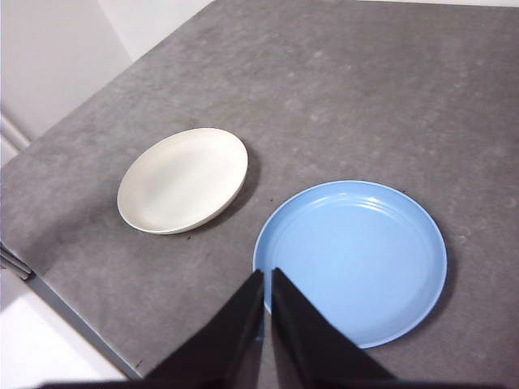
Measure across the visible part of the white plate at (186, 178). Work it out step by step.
Physical size ≈ 19.8 cm
Opposite edges: (122, 217), (243, 145)
Size in the image = sqrt((243 - 122)^2 + (217 - 145)^2) = 141 px
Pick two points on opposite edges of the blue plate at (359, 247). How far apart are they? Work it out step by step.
Physical size ≈ 19.6 cm
Opposite edges: (265, 224), (439, 292)
Size in the image = sqrt((439 - 265)^2 + (292 - 224)^2) = 187 px
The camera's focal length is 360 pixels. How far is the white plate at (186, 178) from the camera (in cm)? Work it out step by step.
Distance = focal length * physical size / size in the image = 360 * 19.8 / 141 = 50.6 cm
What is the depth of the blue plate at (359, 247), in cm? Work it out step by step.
Distance = focal length * physical size / size in the image = 360 * 19.6 / 187 = 37.7 cm
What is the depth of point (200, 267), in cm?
45.4
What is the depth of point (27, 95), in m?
1.184
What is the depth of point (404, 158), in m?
0.479
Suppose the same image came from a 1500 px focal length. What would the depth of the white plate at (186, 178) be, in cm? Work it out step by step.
Distance = focal length * physical size / size in the image = 1500 * 19.8 / 141 = 210.6 cm
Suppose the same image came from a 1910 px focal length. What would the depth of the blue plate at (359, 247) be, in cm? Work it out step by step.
Distance = focal length * physical size / size in the image = 1910 * 19.6 / 187 = 200.2 cm
